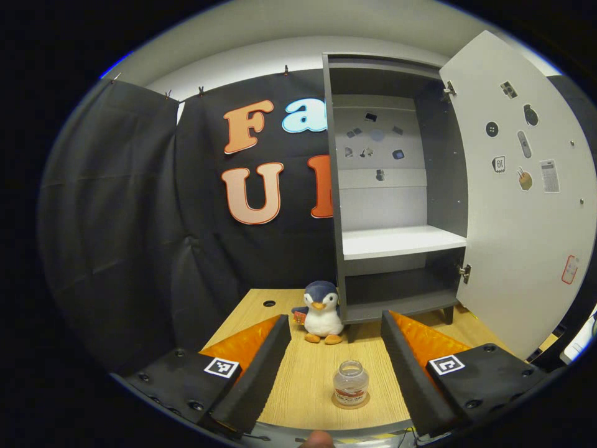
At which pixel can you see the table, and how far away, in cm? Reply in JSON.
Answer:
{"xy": [302, 373], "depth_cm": 40.5}

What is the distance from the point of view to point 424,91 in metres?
0.481

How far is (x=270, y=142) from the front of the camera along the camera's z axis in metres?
0.925

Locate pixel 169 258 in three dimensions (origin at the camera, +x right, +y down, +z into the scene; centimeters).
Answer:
(-66.9, 18.8, 85.1)

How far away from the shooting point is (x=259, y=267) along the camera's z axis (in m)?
1.046

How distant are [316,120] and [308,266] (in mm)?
829

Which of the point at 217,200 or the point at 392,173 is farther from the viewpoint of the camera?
the point at 217,200

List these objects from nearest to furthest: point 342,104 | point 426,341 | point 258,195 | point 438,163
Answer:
1. point 426,341
2. point 438,163
3. point 342,104
4. point 258,195

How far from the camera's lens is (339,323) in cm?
55.0

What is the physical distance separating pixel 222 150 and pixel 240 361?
1.105 meters

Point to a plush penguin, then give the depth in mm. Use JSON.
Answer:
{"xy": [322, 318], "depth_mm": 547}

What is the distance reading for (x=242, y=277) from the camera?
1.084 m

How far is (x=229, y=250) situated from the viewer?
3.477 ft

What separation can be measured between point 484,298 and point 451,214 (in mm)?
319

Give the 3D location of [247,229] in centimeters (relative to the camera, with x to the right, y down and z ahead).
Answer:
(-26.2, 3.3, 100.9)

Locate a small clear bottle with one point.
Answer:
(351, 381)

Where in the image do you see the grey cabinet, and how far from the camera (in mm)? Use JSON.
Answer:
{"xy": [395, 186], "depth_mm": 675}

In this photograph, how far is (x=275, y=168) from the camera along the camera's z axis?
92.8 cm

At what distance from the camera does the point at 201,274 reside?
0.995 m

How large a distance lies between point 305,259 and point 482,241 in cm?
78.6

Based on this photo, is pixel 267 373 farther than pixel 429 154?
No
